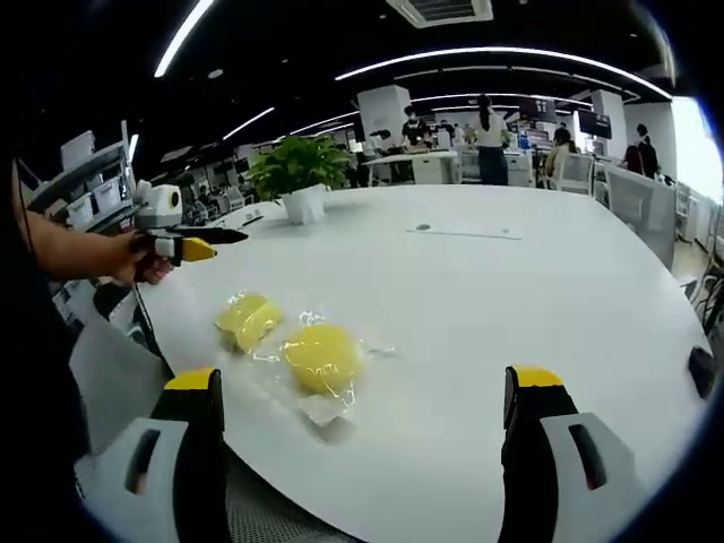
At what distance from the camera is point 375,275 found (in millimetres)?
438

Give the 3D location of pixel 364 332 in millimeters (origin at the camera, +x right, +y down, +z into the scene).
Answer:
(2, 88, 312)

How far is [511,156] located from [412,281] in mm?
2897

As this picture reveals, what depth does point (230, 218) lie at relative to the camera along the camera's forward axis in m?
1.350

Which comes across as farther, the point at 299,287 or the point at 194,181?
the point at 194,181

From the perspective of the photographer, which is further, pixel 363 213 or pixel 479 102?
pixel 479 102

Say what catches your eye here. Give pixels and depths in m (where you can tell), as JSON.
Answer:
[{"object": "potted plant", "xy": [296, 170]}, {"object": "small dark disc", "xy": [422, 227], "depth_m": 0.602}, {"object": "rounder block", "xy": [320, 356], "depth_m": 0.234}, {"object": "flatter block", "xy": [251, 320], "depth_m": 0.319}, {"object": "white table", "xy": [509, 294], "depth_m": 0.311}]

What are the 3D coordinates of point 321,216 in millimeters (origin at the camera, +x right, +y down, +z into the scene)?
(-157, -187, 871)

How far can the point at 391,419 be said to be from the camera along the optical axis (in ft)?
0.639

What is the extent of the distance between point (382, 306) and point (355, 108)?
6204 mm

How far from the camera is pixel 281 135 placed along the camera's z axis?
5.293 metres

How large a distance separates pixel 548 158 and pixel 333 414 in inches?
115.77

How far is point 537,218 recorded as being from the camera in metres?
0.533

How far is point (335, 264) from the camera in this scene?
508 mm

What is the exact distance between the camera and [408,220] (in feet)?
2.189

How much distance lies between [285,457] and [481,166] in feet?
9.693

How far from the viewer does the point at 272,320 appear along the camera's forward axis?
0.347m

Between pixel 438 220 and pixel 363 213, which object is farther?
pixel 363 213
